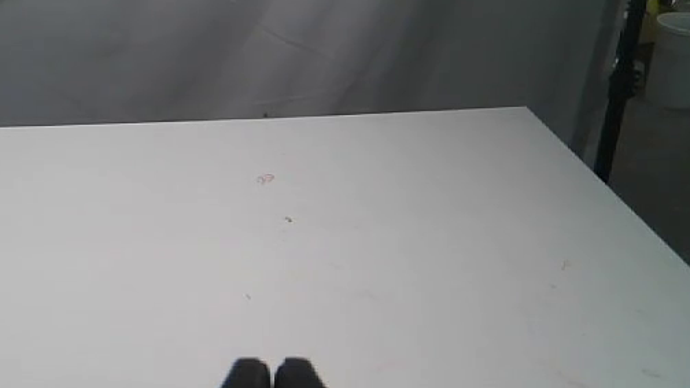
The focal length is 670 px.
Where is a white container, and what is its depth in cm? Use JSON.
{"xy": [676, 67], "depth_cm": 243.2}
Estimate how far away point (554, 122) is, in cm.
106.4
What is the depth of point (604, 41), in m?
0.994
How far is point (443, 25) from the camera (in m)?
0.963
